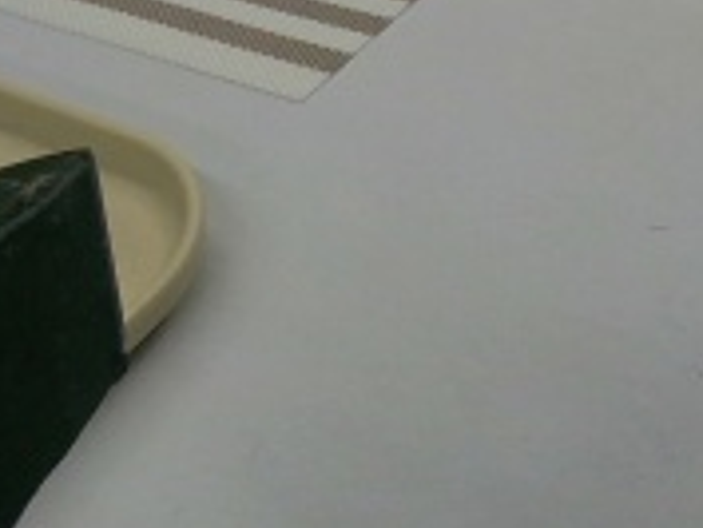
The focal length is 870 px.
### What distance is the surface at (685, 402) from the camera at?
About 15.1 centimetres from the camera.

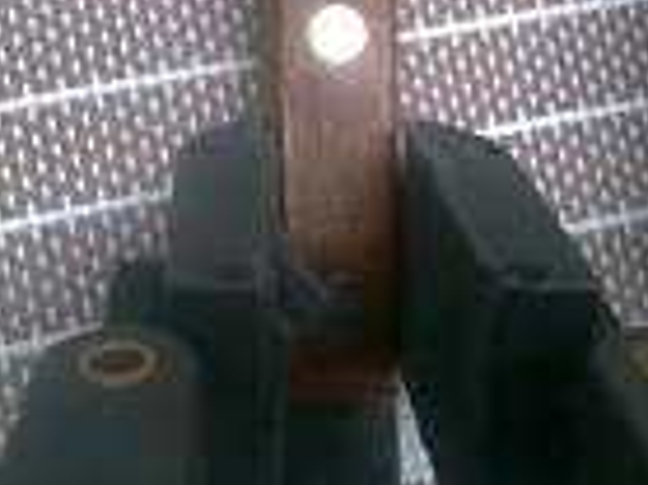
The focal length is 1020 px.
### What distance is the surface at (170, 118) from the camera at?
About 11.1 centimetres from the camera.

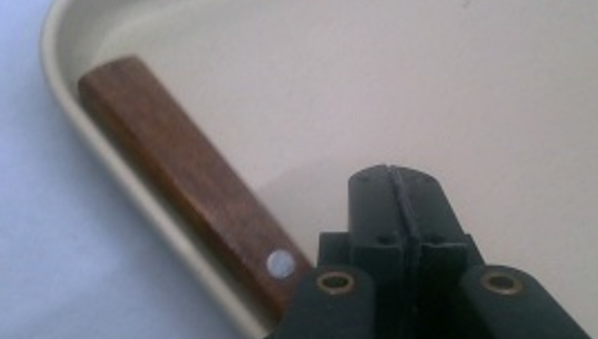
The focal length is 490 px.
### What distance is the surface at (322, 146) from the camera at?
About 13.6 centimetres from the camera.

